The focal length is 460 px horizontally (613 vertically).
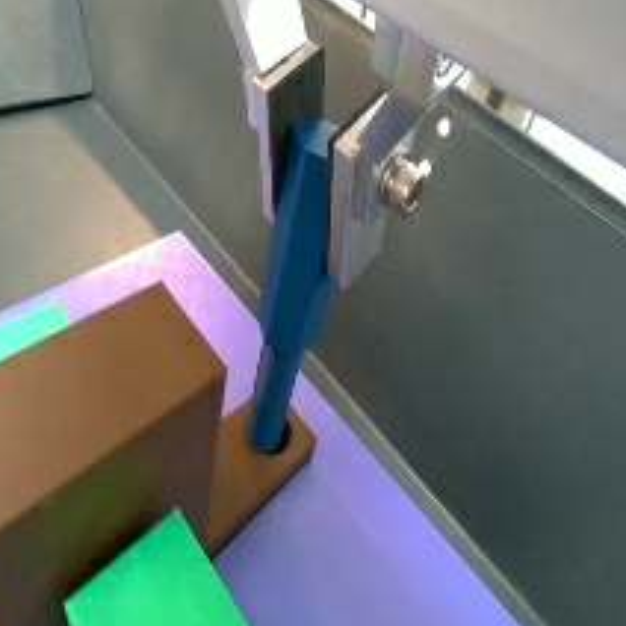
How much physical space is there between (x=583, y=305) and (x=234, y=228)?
23.0 centimetres

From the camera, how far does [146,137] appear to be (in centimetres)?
39.9

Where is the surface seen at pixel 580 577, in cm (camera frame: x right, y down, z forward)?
(13.5, 10.0, 23.4)

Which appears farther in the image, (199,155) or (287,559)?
(199,155)

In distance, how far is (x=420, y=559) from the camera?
0.617ft

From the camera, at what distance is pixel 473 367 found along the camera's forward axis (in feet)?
0.840

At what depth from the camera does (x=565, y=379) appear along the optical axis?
0.230 metres

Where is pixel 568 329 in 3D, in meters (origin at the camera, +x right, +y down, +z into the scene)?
(0.124, 0.006, 0.228)

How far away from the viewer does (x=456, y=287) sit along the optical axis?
0.258 metres

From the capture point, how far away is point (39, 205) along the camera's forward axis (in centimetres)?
33.5

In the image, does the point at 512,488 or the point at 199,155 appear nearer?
the point at 512,488

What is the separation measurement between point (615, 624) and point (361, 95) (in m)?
0.249

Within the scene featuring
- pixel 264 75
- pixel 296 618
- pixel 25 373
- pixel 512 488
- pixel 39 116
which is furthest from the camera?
pixel 39 116

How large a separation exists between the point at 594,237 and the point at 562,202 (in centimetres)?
1.9

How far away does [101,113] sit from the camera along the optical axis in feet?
1.403

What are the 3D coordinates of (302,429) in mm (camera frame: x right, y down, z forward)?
(-5, 38, 200)

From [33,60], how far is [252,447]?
378 mm

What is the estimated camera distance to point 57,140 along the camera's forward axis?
1.266 ft

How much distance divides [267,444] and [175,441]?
77mm

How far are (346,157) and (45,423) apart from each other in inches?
3.25

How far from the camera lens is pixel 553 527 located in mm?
239

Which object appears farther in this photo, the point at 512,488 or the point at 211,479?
the point at 512,488

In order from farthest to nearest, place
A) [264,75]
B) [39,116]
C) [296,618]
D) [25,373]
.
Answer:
[39,116]
[296,618]
[264,75]
[25,373]
